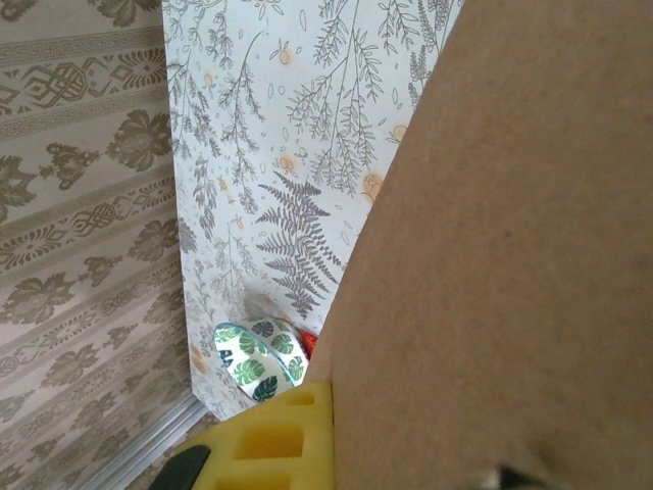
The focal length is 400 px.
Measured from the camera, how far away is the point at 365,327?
0.078m

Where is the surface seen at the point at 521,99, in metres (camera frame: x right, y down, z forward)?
(0.025, -0.019, 0.050)

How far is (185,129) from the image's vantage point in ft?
1.236

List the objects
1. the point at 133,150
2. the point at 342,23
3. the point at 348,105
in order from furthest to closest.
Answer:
the point at 133,150
the point at 348,105
the point at 342,23

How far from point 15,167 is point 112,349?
12.42 inches

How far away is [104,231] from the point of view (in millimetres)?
421

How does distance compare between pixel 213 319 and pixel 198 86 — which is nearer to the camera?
pixel 198 86

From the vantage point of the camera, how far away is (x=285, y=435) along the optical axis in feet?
0.235

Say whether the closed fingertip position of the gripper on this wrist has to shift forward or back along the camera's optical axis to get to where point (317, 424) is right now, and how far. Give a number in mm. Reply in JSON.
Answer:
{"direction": "back", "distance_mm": 24}

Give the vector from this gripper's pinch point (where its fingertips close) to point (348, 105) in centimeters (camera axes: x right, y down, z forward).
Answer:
(1.1, -12.5, 16.1)

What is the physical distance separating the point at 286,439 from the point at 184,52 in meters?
0.339

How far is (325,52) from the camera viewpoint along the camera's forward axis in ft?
0.805

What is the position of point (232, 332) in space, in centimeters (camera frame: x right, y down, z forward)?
(-10.6, 9.5, 43.3)

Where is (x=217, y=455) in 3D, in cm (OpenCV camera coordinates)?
(-1.7, 3.2, 6.0)

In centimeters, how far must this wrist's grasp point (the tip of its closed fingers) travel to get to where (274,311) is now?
35.1

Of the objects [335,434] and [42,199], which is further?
[42,199]

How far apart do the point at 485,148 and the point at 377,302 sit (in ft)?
0.113

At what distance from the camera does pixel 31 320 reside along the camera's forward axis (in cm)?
41.2

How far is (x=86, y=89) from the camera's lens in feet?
1.063

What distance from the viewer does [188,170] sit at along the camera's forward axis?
1.343ft

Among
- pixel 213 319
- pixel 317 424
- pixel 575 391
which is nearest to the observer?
pixel 575 391

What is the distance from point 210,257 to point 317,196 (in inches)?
8.38

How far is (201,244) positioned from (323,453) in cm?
43.4

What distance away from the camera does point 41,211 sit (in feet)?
1.158

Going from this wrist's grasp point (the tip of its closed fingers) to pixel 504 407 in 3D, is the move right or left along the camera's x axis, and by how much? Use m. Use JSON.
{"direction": "right", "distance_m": 0.018}

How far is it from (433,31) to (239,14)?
0.144 m
